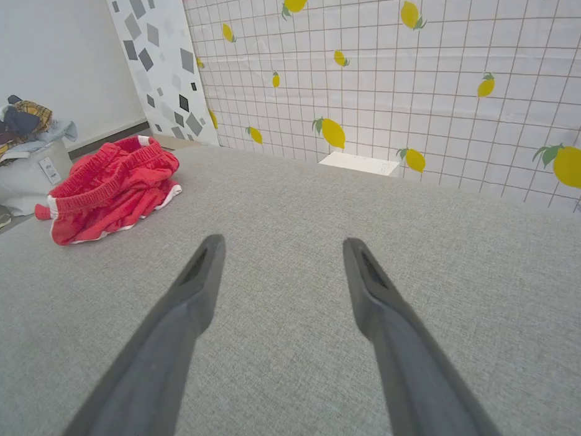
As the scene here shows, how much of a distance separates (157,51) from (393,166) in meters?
1.084

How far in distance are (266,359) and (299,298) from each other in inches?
2.03

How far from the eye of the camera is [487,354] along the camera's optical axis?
18.4 centimetres

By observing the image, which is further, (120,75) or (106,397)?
(120,75)

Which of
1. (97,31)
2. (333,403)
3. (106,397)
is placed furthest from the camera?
(97,31)

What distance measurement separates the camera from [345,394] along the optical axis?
0.173 metres

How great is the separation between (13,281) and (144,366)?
13.82 inches

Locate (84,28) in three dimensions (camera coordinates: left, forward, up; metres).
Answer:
(1.115, 1.555, 1.025)

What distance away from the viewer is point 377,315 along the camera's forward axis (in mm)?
80

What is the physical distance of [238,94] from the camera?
1.123m

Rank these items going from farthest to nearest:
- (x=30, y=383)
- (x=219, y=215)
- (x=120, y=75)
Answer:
(x=120, y=75)
(x=219, y=215)
(x=30, y=383)

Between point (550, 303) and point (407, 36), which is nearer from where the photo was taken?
point (550, 303)

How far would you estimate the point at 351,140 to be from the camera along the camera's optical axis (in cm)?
95.0

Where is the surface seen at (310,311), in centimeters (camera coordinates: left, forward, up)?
(-1.4, 22.0, -6.6)

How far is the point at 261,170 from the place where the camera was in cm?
44.1

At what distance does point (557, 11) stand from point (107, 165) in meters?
0.799

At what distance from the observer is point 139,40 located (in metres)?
1.286

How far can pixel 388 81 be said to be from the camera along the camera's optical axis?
2.624 feet

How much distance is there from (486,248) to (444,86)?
609 mm

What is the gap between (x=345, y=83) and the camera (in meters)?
0.867

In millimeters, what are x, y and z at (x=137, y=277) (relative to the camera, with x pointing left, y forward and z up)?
(140, 272, -54)

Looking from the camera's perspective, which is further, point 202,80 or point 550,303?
point 202,80

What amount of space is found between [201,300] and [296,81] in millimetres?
984
